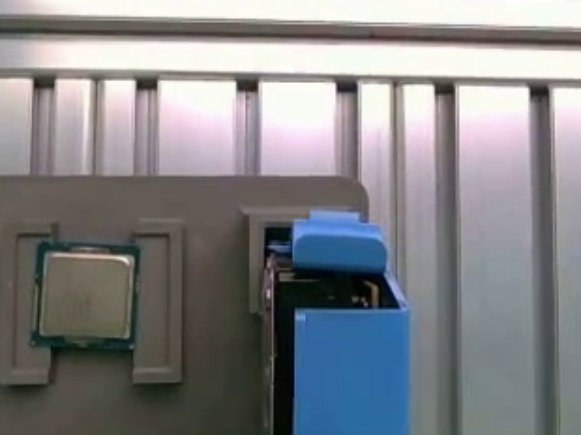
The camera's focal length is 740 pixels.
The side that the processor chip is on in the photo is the left.
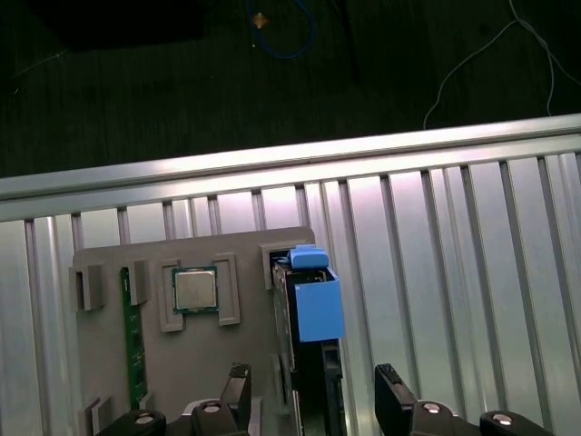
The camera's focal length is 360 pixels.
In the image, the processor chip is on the left.
